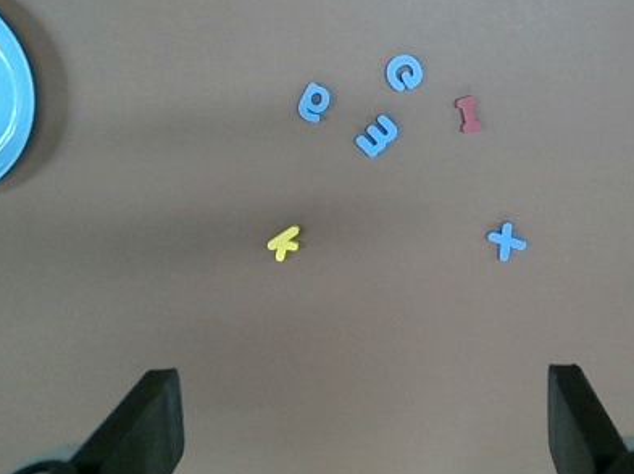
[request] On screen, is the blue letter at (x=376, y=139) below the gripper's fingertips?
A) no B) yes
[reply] A)
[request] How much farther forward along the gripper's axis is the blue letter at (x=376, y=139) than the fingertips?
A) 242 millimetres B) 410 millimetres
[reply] B)
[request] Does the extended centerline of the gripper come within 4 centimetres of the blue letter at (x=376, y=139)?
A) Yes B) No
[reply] A)
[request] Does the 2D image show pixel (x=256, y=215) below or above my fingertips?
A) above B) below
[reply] A)
